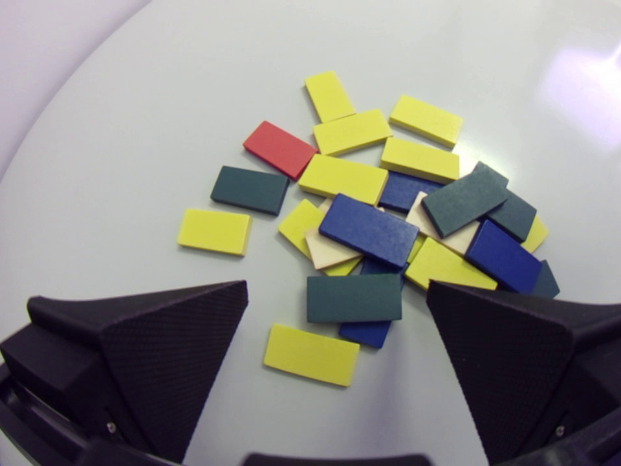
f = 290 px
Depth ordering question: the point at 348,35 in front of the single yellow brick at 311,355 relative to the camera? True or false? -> false
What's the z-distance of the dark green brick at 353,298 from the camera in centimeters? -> about 13 cm
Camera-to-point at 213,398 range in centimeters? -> about 13 cm
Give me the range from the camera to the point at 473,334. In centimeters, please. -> about 7 cm
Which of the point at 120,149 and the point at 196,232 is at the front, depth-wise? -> the point at 196,232
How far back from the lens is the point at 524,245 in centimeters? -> about 12 cm
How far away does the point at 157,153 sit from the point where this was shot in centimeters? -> about 18 cm
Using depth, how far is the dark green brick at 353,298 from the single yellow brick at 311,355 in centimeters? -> about 3 cm
